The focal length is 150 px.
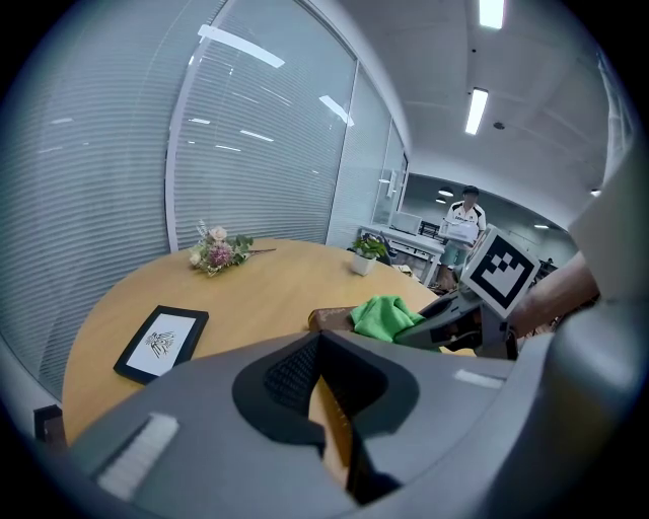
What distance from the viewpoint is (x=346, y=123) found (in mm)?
1009

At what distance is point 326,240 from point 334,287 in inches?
38.24

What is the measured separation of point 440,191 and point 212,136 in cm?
511.6

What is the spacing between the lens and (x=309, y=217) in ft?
3.597

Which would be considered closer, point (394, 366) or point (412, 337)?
point (394, 366)

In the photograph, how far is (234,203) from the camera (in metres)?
0.634

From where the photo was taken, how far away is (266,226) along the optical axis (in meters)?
0.822

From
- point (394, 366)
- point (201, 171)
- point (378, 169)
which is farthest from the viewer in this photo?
point (378, 169)

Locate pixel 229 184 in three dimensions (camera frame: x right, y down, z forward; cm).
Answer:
(-40.9, -32.7, 58.3)

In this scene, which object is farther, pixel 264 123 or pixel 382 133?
pixel 382 133

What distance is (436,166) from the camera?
2.923 metres

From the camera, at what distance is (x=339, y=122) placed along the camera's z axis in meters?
0.948

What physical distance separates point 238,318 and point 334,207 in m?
1.207

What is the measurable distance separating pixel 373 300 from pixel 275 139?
86.9cm

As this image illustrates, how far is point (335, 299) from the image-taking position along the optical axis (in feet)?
1.237

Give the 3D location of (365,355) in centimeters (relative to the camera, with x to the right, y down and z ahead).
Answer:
(2.1, 4.7, 6.6)

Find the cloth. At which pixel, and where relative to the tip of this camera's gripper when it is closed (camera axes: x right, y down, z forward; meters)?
(385, 312), offset (0.084, 0.025, 0.095)

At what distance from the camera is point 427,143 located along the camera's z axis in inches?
110.72
